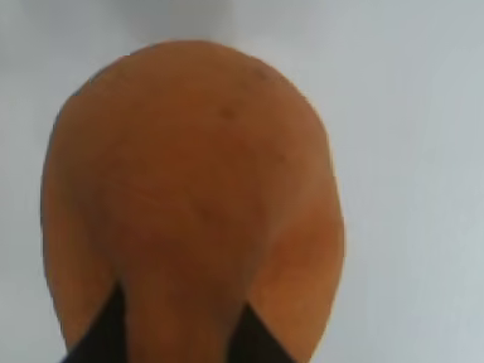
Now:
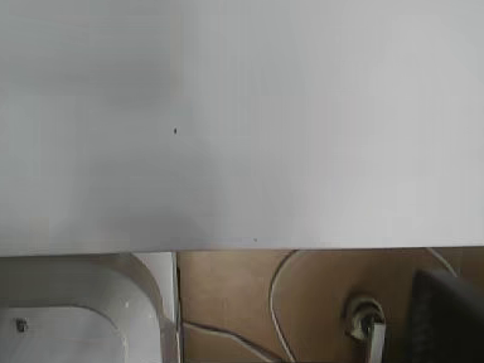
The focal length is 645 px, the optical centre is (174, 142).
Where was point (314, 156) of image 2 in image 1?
out of view
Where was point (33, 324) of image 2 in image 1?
out of view
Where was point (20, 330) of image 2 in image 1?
out of view
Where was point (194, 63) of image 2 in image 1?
out of view
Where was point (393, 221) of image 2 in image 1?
out of view
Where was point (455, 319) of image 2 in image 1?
on the gripper
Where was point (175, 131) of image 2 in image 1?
out of view
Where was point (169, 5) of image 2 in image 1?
out of view
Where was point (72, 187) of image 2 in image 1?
out of view
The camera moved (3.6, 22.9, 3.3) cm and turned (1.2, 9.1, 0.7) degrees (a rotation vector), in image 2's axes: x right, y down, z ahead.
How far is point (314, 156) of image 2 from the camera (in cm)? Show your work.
In image 1: out of view, so can't triangulate
Estimated depth ≈ 26.3 cm
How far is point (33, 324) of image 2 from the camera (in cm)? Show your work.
In image 1: out of view, so can't triangulate
Estimated depth ≈ 48.1 cm
